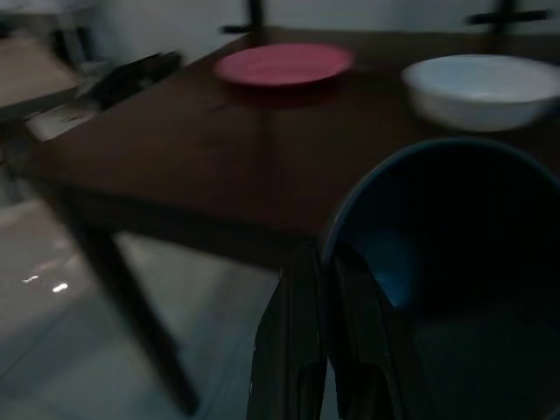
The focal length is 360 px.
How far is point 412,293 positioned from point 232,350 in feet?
2.562

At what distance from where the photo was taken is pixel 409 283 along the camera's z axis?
15.6 centimetres

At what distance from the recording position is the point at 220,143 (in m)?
0.359

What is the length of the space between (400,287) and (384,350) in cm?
9.6

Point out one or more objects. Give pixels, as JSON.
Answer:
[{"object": "dark blue bowl", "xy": [454, 254]}]

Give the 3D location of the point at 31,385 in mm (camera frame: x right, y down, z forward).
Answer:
(-581, 418, 823)

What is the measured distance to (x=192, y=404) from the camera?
0.741 m

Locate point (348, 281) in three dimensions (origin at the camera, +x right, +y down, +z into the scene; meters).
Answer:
(0.015, 0.017, 0.081)

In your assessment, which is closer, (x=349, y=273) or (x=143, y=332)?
(x=349, y=273)

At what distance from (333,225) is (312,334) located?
3.3cm

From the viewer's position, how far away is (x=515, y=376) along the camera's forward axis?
0.117 metres

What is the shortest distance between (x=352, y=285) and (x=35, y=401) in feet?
3.294

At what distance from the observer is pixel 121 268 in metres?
0.476

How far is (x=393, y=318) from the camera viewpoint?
0.243 ft

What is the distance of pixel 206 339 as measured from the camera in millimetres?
879

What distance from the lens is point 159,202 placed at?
0.298m

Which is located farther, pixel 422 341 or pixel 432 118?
pixel 432 118
